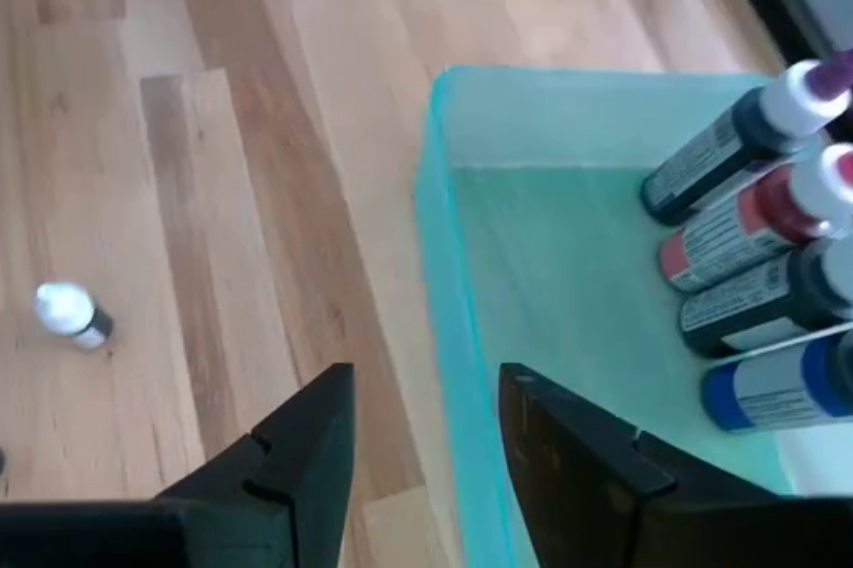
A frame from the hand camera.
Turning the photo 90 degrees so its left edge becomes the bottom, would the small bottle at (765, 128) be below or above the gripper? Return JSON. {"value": "above"}
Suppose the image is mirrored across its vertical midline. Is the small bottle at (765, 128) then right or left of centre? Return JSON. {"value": "left"}
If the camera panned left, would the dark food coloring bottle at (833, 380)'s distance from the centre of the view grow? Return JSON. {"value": "yes"}
